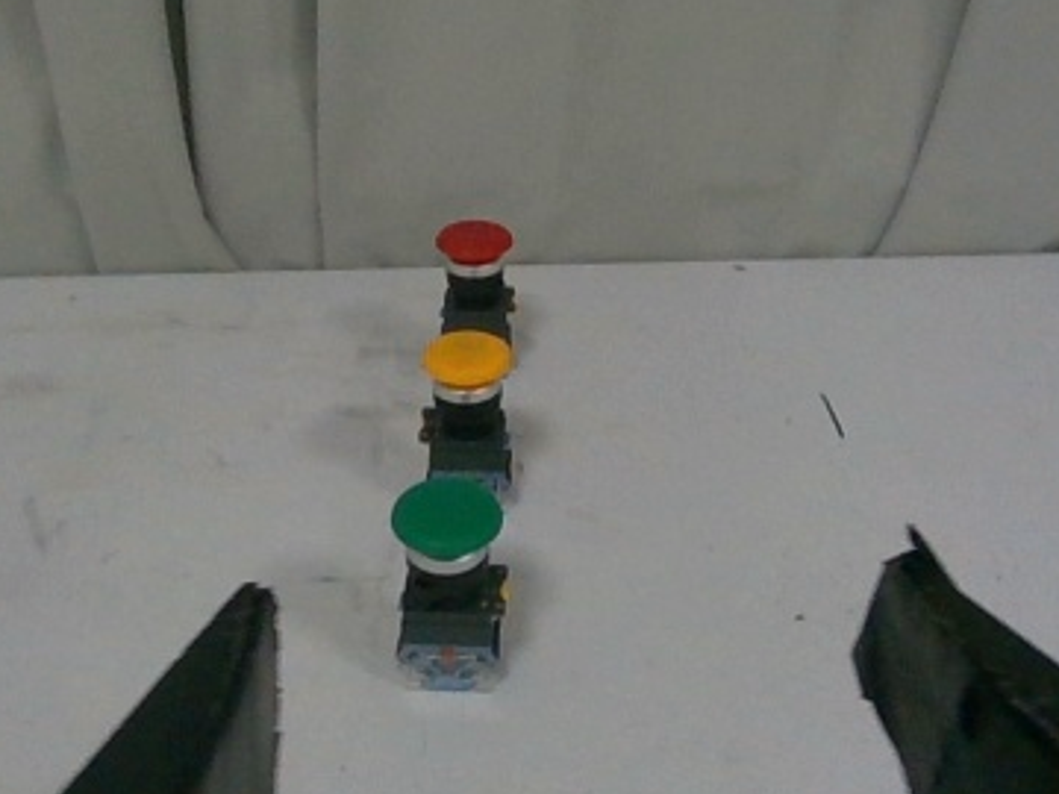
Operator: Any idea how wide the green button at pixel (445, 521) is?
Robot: The true width of the green button at pixel (445, 521) is 37 millimetres.
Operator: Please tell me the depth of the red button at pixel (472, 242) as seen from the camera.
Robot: The red button at pixel (472, 242) lies at roughly 578 millimetres from the camera.
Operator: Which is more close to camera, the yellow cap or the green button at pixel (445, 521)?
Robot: Of the green button at pixel (445, 521) and the yellow cap, the one nearer the lens is the green button.
